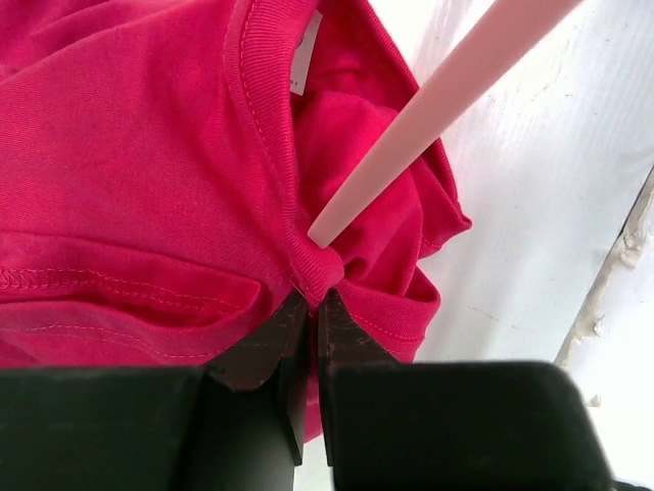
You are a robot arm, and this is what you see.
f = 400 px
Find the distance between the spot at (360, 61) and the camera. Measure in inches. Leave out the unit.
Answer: 6
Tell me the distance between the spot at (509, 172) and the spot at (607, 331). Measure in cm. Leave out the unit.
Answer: 10
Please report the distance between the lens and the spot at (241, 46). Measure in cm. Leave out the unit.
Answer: 12
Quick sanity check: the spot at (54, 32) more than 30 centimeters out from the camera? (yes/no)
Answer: No.
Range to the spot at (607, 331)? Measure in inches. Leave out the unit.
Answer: 8
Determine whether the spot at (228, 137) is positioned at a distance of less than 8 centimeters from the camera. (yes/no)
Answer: No.
